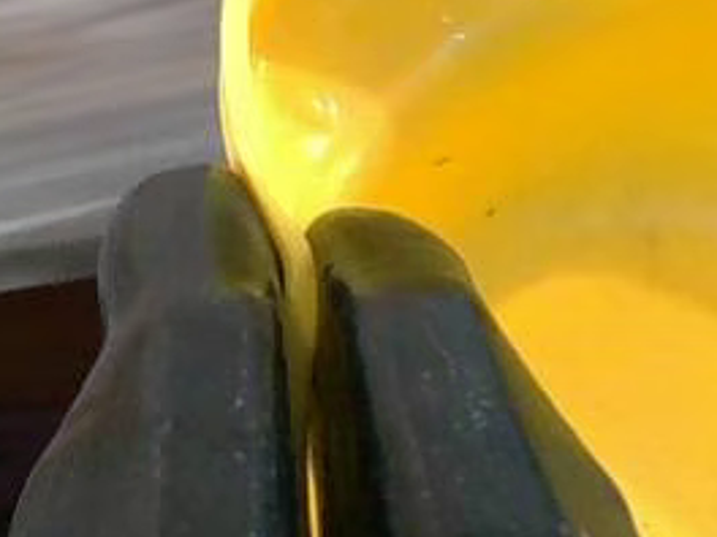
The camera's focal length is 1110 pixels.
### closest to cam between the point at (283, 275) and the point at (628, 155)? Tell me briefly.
Closer: the point at (283, 275)

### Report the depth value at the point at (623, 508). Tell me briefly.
I'd estimate 6.8 cm.

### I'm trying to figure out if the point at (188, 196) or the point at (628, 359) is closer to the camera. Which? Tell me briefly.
The point at (188, 196) is closer to the camera.

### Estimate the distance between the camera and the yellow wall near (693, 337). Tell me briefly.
The camera is 15.1 cm from the yellow wall near (693, 337).

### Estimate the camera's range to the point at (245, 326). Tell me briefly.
About 6.9 cm.

